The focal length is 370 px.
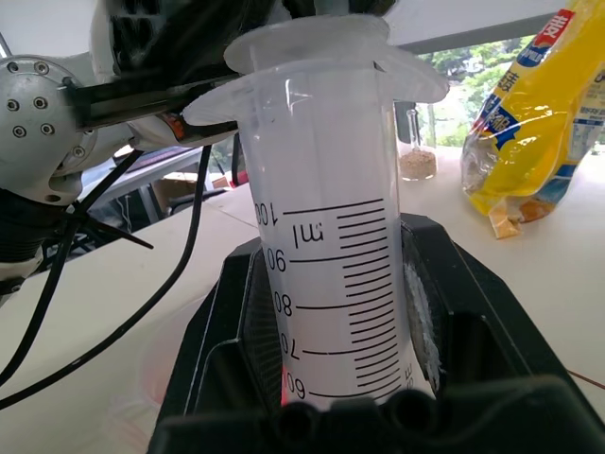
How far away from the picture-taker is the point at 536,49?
33.9 cm

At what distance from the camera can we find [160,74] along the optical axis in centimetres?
9.4

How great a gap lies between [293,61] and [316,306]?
0.163 ft

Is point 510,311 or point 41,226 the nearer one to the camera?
point 510,311

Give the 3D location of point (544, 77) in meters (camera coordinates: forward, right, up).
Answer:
(0.323, 0.217, 0.133)

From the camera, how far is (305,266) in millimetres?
78

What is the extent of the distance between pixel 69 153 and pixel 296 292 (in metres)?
0.166

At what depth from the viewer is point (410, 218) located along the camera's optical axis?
0.294ft

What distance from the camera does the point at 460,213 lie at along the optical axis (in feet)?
1.456

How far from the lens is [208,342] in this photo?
0.206 feet

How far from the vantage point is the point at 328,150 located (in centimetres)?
7.4

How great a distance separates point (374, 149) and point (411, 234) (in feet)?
0.066

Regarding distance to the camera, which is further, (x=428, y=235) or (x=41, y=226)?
(x=41, y=226)

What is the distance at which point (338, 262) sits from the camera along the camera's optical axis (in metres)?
0.076

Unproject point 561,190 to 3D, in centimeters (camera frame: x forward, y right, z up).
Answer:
(33.7, 24.2, 3.4)

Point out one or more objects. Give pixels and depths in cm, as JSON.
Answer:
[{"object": "printed scale", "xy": [344, 284], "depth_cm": 7.8}]

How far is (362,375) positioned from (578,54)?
355 millimetres

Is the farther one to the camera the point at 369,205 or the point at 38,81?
the point at 38,81
